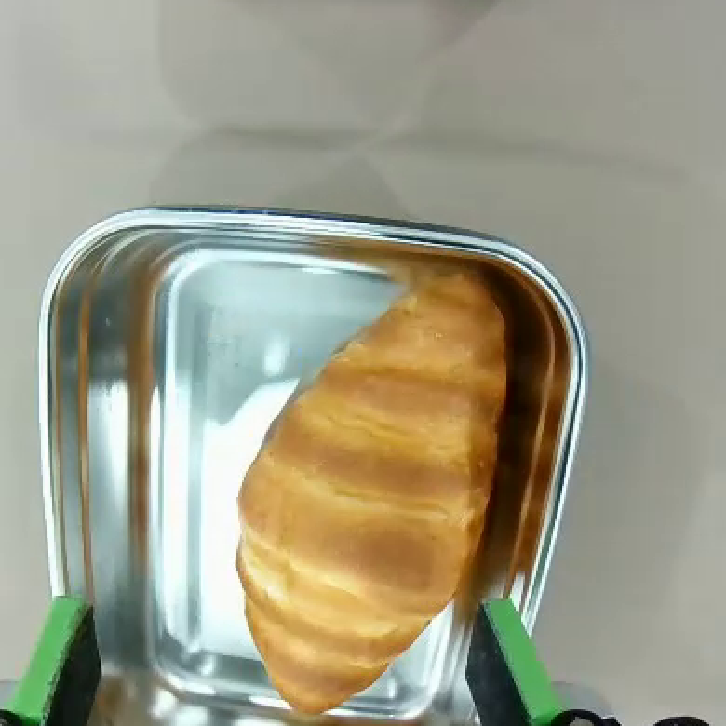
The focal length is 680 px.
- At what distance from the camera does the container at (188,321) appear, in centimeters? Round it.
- 20 centimeters
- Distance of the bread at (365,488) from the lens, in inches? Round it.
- 7 inches
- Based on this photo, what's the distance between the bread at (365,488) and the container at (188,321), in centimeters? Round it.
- 7 centimeters
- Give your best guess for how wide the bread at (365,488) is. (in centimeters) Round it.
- 7 centimeters
